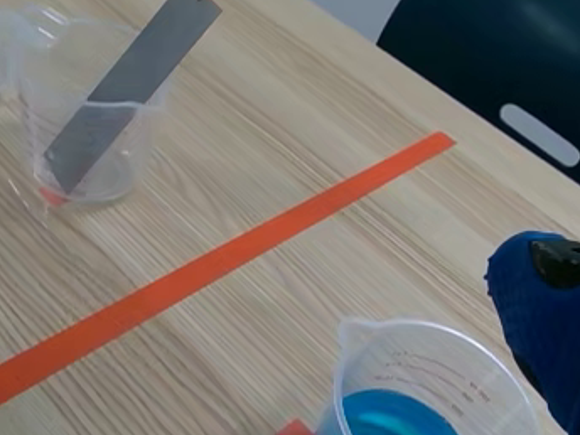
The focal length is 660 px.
### Tell me how far into the scene point (263, 17) sits, measured from the camera. I need it in mm.
Looking through the camera, point (263, 17) is about 666 millimeters away.

### Of point (206, 66) and point (108, 90), which has the smaller depth?
In the comparison between point (206, 66) and point (108, 90), the closer to the camera is point (108, 90).

### Depth estimate for point (498, 169), please. I need it in mm.
Point (498, 169) sits 580 millimeters from the camera.

### How far from the camera would you say point (304, 317) is (mm)?
The distance between the camera and point (304, 317) comes out to 402 millimeters.

### what is distance of point (201, 314) to the camera
I need it in mm.
In this image, the depth of point (201, 314) is roughly 383 millimeters.

### What is the depth value of point (466, 167) (mm)?
The depth of point (466, 167) is 569 millimeters.

